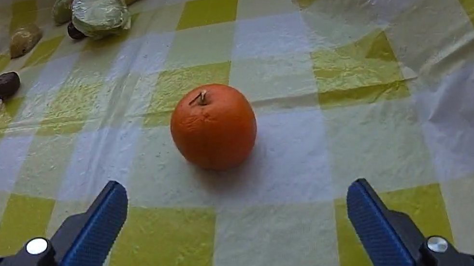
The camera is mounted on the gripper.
The round orange fruit seen at [213, 126] — how wide is it in reality? Round it.

4 cm

